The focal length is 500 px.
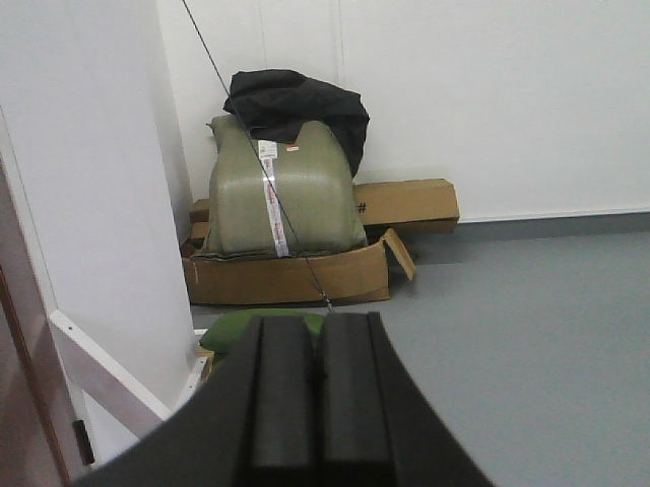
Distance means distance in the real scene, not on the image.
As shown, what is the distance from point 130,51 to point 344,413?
1.356 meters

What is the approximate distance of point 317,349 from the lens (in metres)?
0.103

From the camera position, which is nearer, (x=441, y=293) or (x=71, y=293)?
(x=71, y=293)

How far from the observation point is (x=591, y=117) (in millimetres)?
2239

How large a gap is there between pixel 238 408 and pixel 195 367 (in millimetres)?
1651

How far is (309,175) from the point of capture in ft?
6.236

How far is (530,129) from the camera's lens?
2.273 m

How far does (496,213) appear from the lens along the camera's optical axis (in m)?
2.427

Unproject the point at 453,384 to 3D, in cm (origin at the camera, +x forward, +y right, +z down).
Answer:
(150.1, 41.6, 48.4)

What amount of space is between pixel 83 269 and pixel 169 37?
1.546 m

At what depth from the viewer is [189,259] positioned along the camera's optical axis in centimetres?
191.6

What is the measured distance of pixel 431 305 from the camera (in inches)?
76.33

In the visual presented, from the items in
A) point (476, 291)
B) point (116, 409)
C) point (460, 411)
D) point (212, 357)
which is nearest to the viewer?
point (116, 409)

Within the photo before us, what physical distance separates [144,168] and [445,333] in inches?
44.48

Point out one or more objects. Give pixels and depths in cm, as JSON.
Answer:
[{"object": "olive sack", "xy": [282, 192], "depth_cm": 188.2}]

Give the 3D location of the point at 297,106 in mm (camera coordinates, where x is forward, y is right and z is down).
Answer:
(2014, -66, -464)

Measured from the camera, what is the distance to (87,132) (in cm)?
105.4

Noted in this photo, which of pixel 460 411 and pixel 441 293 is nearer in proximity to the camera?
pixel 460 411
